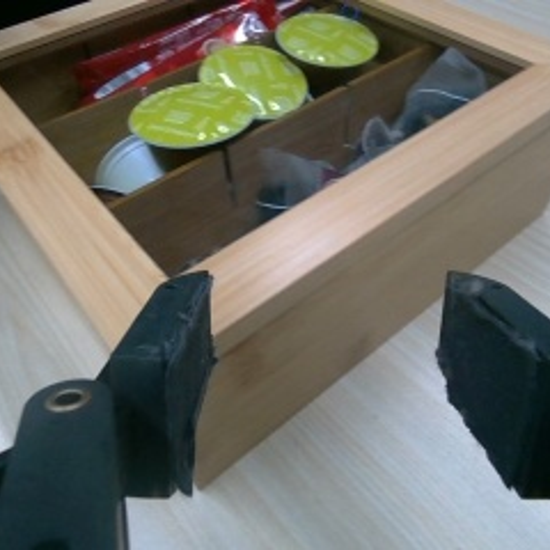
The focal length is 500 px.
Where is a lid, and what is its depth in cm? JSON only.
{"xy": [321, 40], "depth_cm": 25.7}
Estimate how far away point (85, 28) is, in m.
0.271
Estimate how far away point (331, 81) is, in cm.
25.0
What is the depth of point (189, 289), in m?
0.094
